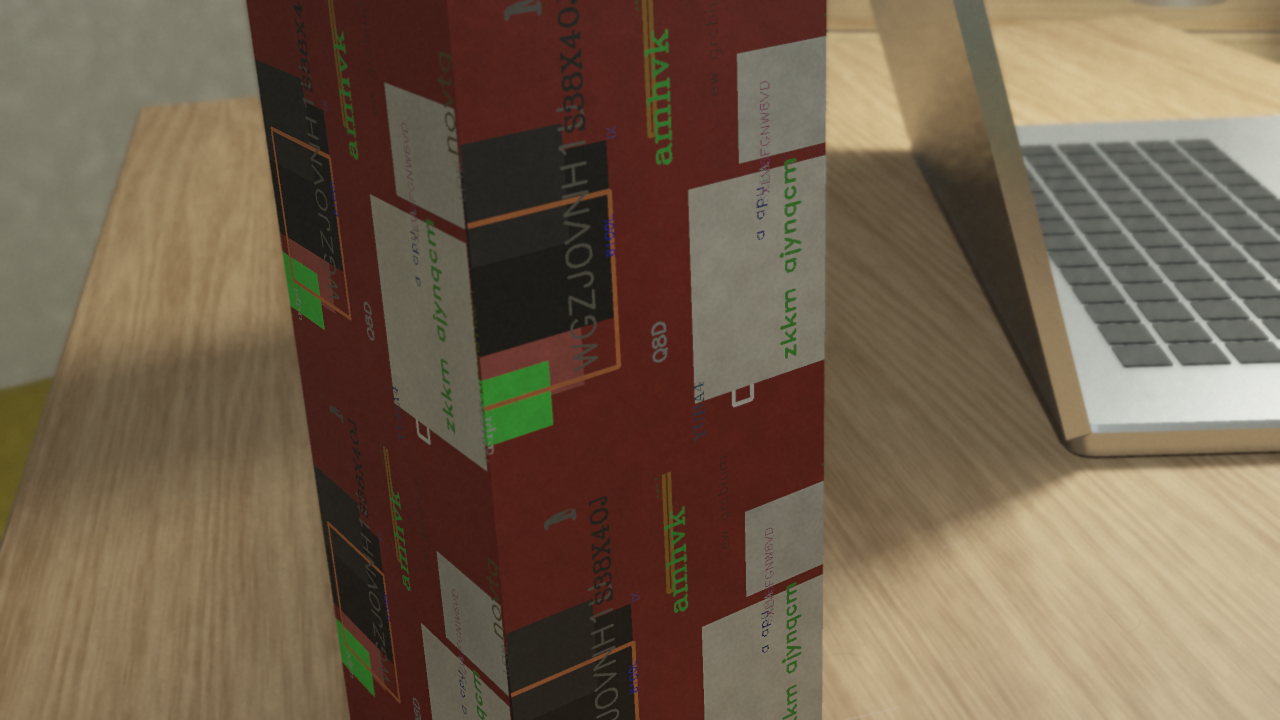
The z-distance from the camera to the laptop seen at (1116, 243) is 61.0 cm.
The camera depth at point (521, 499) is 23.5 cm.
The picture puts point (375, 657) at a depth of 29.8 cm.
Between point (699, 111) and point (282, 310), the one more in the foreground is point (699, 111).
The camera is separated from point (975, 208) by 53.2 cm.
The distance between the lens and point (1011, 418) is 49.9 cm.
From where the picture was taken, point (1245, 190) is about 66.4 cm away.
